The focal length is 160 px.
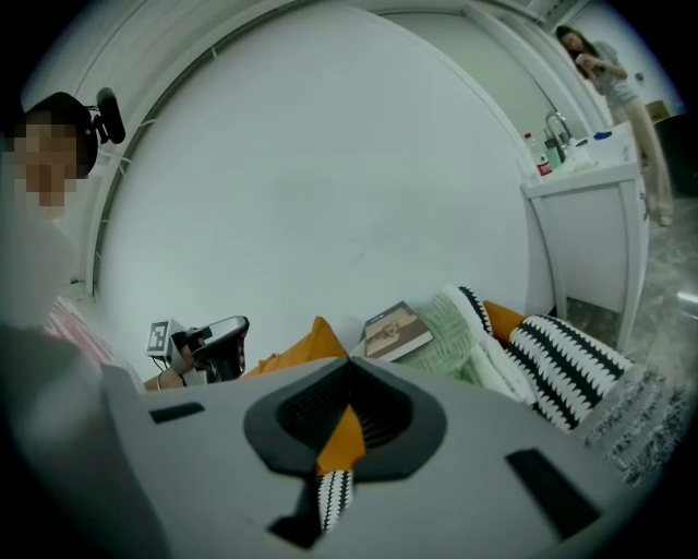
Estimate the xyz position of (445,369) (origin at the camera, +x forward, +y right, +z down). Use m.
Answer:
(0.330, 0.225, 0.225)

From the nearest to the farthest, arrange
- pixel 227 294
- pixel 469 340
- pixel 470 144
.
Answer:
pixel 469 340
pixel 470 144
pixel 227 294

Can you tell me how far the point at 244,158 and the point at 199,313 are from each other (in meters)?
0.76

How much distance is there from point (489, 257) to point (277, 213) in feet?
2.66

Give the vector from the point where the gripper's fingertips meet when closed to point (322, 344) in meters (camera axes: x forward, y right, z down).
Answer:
(0.368, -0.080, 0.158)

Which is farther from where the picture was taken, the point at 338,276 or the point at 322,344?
the point at 338,276

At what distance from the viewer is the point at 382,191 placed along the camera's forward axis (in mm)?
518

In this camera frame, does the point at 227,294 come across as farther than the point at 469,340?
Yes

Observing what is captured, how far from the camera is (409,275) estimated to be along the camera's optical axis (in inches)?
21.90

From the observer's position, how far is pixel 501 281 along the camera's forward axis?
0.53 meters

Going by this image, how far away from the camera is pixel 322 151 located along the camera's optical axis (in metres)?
0.50

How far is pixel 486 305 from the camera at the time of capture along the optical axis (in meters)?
0.50

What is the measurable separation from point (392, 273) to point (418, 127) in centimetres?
55.9

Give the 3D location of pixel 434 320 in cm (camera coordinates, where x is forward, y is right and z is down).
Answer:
(38.3, 21.1, 11.5)

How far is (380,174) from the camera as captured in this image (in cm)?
50.8

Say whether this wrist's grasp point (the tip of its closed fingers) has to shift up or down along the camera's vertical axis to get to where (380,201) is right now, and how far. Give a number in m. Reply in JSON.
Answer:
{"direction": "up", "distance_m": 0.300}

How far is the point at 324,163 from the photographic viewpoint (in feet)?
1.68

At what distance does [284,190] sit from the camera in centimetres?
53.7

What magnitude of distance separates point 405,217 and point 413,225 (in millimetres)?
39

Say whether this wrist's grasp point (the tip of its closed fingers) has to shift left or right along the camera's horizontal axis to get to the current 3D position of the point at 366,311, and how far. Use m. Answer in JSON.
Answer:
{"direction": "right", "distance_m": 0.065}

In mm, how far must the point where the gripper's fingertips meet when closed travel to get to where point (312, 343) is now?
399

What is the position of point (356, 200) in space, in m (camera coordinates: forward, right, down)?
(0.529, 0.017, -0.251)

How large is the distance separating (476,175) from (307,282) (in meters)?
0.75

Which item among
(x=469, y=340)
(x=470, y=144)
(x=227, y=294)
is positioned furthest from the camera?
(x=227, y=294)

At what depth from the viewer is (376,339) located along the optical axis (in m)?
0.41

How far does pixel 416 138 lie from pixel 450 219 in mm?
325
